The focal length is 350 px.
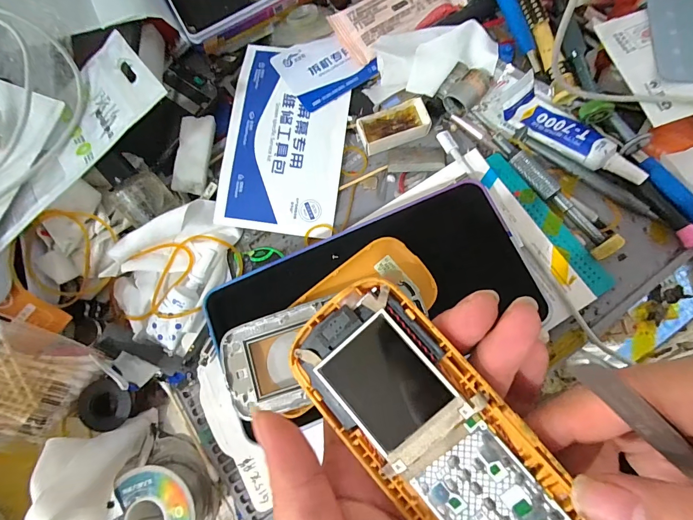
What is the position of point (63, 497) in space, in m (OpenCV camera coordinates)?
(-0.137, 0.115, 0.170)

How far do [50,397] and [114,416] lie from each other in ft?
0.116

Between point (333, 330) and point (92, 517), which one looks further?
point (92, 517)

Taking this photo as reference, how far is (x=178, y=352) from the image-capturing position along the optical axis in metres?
0.227

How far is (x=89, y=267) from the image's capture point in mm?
238

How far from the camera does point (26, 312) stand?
0.213 metres

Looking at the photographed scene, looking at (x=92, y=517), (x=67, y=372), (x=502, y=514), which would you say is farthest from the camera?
(x=67, y=372)

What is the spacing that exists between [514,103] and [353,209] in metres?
0.131

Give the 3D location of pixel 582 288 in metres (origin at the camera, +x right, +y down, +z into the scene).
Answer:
(0.142, 0.017, 0.212)

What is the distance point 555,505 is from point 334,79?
0.267m

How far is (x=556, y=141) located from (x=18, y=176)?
33.2cm

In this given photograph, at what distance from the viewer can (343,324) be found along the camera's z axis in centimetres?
13.1

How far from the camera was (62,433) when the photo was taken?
0.220 metres

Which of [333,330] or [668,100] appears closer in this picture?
[333,330]

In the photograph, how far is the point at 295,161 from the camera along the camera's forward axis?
247mm

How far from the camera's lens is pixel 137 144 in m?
0.251

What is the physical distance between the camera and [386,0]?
25.8 cm

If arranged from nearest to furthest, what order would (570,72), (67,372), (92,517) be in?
(92,517) → (67,372) → (570,72)

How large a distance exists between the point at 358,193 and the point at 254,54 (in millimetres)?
131

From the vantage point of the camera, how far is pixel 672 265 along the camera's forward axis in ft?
0.707

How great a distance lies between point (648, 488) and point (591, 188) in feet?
0.595

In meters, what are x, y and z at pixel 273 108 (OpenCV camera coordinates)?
(-0.053, -0.108, 0.251)

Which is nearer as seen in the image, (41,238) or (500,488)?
(500,488)
